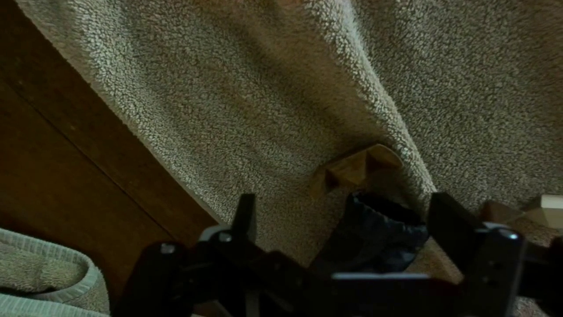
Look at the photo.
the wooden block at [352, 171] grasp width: 3 cm.
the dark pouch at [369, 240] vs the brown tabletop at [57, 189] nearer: The dark pouch.
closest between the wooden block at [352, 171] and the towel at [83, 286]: The wooden block.
